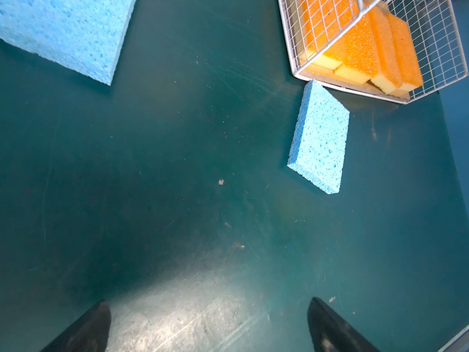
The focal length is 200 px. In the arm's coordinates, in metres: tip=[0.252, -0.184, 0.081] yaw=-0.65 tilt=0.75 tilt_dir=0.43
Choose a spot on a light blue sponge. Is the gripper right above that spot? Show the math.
Light blue sponge: at (317, 155)
Where the gripper would land: (170, 276)
Error right in the picture ≈ 0.168 m
Error up in the picture ≈ 0.113 m
Picture right, in the arm's axes = (cos(yaw), sin(yaw)) = (cos(-0.65), sin(-0.65)) = (0.796, -0.605)
Picture up, in the arm's axes = (-sin(yaw), cos(yaw)) = (0.605, 0.796)
Move = error right * picture right + error up * picture up = 0.168 * (0.796, -0.605) + 0.113 * (0.605, 0.796) = (0.202, -0.012) m
Target = tip + move = (0.252, -0.184) + (0.202, -0.012) = (0.454, -0.196) m
Distance to move = sqrt(0.202^2 + (-0.012)^2) = 0.202 m
Lined up (within 0.02 m)? 0.202 >= 0.02, so no
